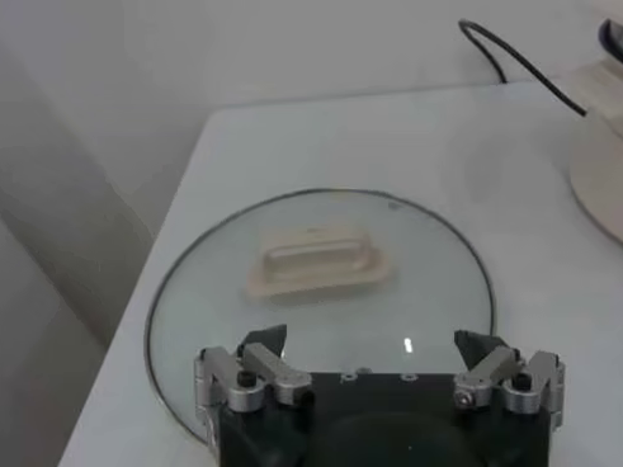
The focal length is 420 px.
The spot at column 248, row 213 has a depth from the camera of 43.4 cm.
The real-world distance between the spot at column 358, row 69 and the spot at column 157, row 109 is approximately 30.4 cm.
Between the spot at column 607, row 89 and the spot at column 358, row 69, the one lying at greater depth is the spot at column 358, row 69.
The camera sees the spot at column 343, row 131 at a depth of 55.5 cm.
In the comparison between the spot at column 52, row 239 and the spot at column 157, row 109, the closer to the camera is the spot at column 157, row 109.
